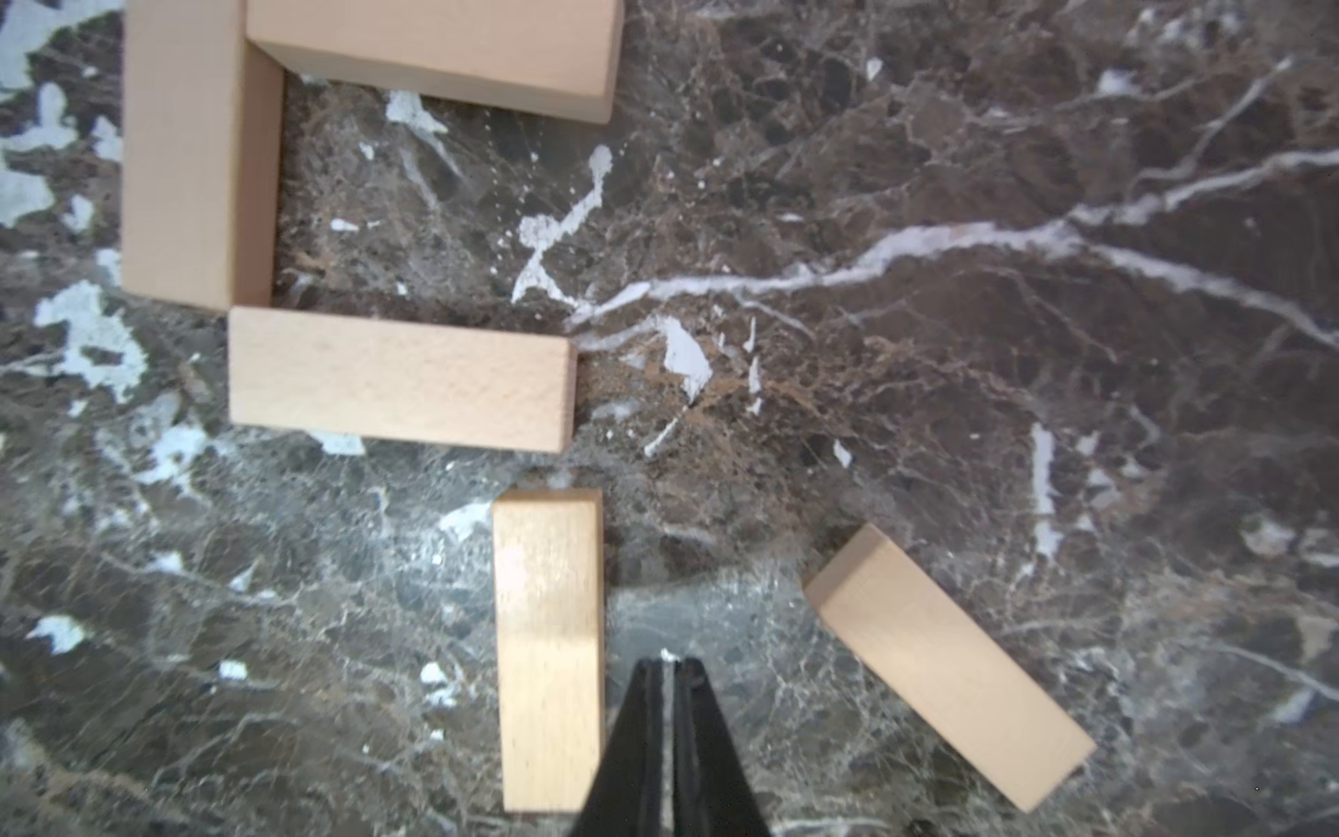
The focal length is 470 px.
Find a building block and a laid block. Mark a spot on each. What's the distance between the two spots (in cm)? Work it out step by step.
Building block: pixel (504, 54), depth ≈ 11.5 cm
Laid block: pixel (411, 381), depth ≈ 12.4 cm
Offset across the image ≈ 7.9 cm
Depth offset = 12.4 − 11.5 = 0.9 cm
Distance = √(offset across the image² + depth offset²) = √(7.9² + 0.9²) = 8.0 cm
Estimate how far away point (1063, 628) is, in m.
0.149
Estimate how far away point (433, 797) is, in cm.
15.6
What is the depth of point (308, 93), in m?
0.130
